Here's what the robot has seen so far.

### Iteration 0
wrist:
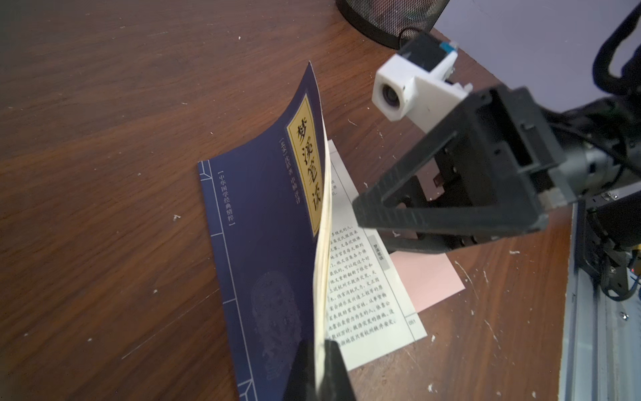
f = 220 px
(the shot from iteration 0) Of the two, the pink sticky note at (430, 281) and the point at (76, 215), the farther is the pink sticky note at (430, 281).

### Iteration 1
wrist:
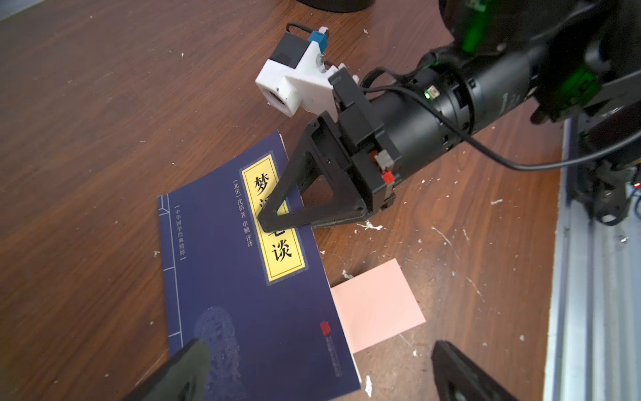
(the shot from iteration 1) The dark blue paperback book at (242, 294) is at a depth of 15.9 centimetres.
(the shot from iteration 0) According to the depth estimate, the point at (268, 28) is 30.9 centimetres from the camera.
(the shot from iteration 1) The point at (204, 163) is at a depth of 22.8 centimetres.
